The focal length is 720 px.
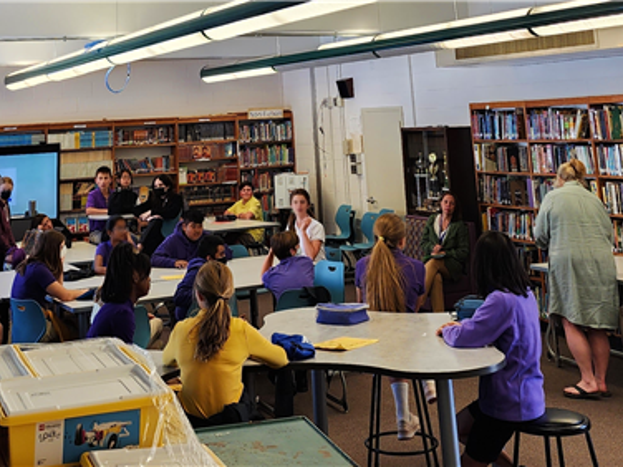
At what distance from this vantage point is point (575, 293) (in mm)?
5160

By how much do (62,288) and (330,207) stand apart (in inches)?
280

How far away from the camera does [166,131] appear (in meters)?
11.6

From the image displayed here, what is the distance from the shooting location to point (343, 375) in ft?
17.4

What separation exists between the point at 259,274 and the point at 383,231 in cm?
162

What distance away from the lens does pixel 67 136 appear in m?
11.0

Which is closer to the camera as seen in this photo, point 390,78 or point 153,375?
point 153,375

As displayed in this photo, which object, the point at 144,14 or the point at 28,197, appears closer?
the point at 144,14

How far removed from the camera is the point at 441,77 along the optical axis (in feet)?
28.4

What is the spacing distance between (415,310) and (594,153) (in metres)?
2.95

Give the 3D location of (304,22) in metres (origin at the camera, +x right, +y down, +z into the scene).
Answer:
(-0.09, -2.32, 7.91)

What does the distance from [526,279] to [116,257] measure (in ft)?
6.20

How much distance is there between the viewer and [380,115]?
953 centimetres

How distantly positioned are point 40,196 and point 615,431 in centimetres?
872

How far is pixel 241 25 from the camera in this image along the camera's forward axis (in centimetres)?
392

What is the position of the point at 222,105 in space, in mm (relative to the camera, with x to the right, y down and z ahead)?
(-1527, -2207, 12221)

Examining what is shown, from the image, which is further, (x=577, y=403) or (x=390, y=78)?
(x=390, y=78)

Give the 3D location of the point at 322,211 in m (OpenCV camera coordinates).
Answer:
(0.16, -0.36, 11.57)

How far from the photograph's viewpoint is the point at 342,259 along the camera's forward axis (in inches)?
356

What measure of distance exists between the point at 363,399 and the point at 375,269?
120 centimetres

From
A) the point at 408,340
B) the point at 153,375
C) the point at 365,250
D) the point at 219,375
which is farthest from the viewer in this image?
the point at 365,250

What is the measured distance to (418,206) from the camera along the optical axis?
9059 millimetres

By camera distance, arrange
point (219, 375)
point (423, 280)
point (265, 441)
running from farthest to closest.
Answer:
point (423, 280) > point (219, 375) > point (265, 441)
